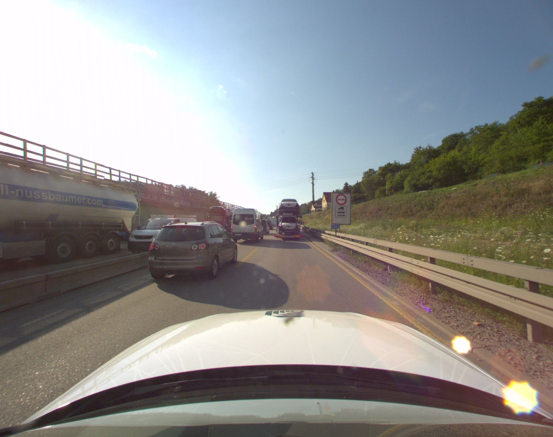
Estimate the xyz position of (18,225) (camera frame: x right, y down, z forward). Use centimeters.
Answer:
(-901, 25, 856)

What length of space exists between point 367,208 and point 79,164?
46.2m

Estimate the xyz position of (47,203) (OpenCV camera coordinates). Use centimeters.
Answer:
(-849, -55, 909)

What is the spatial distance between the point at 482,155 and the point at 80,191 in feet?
219

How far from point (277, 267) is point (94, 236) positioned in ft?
30.0

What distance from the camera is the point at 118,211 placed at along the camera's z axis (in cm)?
1296

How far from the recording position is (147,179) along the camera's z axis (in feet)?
89.5

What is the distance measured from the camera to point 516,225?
55.6 feet

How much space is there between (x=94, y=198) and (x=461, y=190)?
3521cm

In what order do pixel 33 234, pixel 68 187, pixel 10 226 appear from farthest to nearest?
1. pixel 68 187
2. pixel 33 234
3. pixel 10 226

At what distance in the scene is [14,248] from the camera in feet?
26.3

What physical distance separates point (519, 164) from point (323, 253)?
168 ft

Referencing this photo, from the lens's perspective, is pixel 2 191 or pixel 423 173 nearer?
pixel 2 191

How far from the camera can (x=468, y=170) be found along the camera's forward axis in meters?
48.8

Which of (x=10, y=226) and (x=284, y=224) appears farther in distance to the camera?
(x=284, y=224)

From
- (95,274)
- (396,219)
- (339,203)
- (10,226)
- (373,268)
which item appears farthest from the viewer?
(396,219)

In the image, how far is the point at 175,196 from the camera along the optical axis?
1343 inches

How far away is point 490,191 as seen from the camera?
2362cm

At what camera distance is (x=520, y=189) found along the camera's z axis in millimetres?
20096

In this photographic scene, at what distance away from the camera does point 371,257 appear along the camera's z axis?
827cm

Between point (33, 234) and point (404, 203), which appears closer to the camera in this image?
point (33, 234)

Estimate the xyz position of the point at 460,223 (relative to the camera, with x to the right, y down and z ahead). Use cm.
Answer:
(1565, 44, 1995)

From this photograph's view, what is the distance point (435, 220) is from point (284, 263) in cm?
2279
